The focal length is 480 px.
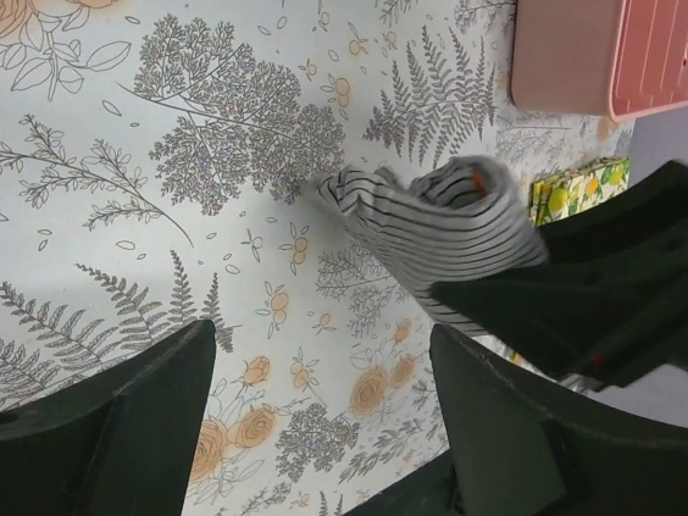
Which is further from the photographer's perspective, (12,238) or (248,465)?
(248,465)

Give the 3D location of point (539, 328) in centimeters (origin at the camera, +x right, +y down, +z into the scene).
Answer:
(10.0, 3.6, 24.7)

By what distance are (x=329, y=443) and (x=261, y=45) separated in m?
0.269

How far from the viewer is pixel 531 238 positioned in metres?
0.241

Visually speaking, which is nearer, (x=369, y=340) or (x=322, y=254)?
(x=322, y=254)

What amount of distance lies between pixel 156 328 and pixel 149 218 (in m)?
0.055

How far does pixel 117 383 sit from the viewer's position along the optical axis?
0.297ft

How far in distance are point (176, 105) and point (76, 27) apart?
0.158 feet

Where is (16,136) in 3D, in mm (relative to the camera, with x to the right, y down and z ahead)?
(-124, -46, 177)

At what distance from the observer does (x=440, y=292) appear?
0.262m

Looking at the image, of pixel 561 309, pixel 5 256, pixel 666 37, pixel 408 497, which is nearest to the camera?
pixel 5 256

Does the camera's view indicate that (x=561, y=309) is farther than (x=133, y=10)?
Yes

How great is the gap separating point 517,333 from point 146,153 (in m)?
0.205

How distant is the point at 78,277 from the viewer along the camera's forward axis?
20.3 cm

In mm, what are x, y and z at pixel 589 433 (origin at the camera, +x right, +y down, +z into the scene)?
(34, 24, 66)

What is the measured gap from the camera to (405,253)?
24.1 centimetres

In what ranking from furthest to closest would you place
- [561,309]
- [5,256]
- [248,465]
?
[248,465] > [561,309] > [5,256]

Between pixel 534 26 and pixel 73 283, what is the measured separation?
14.64 inches

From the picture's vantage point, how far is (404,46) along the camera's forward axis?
31.4cm

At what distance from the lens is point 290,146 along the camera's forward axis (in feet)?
0.879

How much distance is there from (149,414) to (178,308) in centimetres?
15.3

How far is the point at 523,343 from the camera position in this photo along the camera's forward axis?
25.7 centimetres

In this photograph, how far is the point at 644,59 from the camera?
19.35 inches
